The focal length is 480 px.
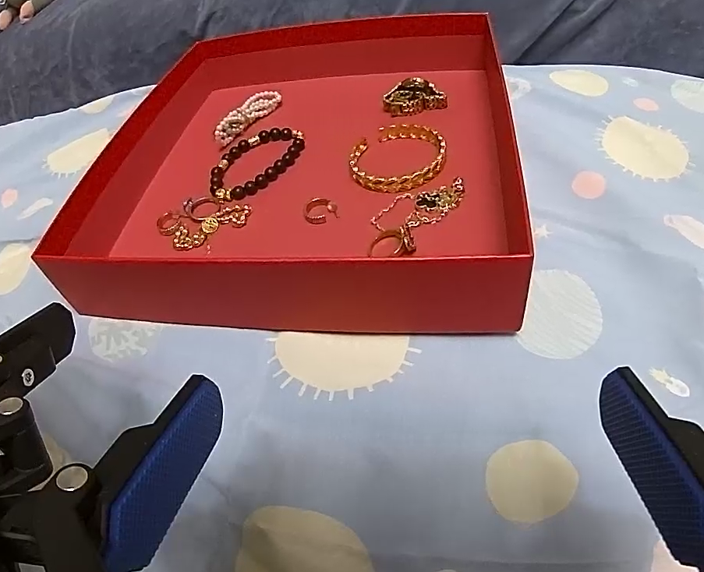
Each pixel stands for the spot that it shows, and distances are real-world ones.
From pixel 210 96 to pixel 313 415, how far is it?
0.984ft

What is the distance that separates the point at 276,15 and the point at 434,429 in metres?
0.755

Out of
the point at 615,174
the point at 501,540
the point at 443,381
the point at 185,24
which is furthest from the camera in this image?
the point at 185,24

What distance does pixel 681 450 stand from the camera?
0.065m

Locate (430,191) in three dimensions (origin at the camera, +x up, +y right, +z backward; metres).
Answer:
(0.051, 0.043, -0.255)

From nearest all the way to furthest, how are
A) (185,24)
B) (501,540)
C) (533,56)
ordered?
1. (501,540)
2. (533,56)
3. (185,24)

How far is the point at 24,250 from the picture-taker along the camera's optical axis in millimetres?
290

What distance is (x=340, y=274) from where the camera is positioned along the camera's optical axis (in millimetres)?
179

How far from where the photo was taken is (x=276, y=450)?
0.185 meters

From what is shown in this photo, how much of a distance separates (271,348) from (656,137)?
27.4 cm

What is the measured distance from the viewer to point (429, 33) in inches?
12.52

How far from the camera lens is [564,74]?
328 mm

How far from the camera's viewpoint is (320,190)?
0.908 ft

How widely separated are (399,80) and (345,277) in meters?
0.223

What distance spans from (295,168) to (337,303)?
0.429 ft

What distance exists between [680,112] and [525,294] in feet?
0.798

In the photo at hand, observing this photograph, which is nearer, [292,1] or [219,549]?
[219,549]

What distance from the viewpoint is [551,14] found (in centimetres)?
62.5

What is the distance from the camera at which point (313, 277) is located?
0.597ft

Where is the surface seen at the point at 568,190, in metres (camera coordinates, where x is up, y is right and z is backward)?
(0.052, 0.121, -0.245)

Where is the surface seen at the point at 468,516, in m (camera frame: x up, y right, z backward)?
(-0.085, 0.040, -0.157)

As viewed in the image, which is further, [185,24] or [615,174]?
[185,24]

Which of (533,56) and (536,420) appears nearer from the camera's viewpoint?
(536,420)
